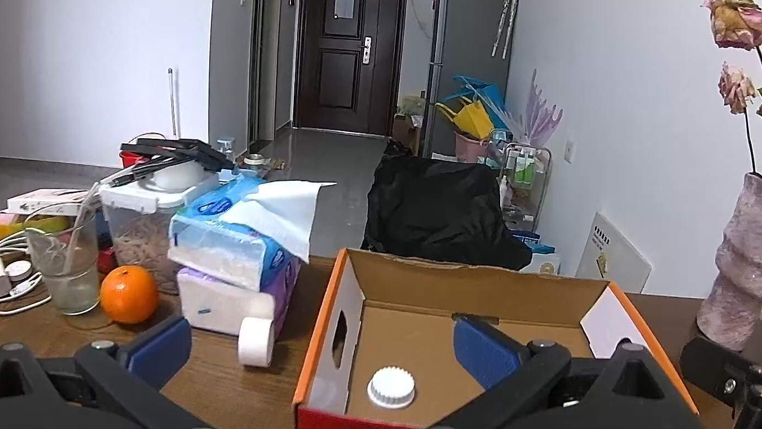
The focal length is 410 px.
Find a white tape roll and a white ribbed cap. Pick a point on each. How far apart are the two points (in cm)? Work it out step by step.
White tape roll: pixel (255, 341), depth ≈ 34.7 cm
White ribbed cap: pixel (391, 388), depth ≈ 32.9 cm
Difference in the image plane ≈ 12.3 cm
Depth difference = 34.7 - 32.9 = 1.8 cm
Distance = √(difference in the image plane² + depth difference²) = √(12.3² + 1.8²) = 12.4 cm
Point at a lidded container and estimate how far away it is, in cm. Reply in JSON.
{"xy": [149, 203], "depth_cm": 39.7}
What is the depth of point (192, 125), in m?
2.637
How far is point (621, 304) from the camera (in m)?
0.368
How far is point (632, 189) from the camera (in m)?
1.078
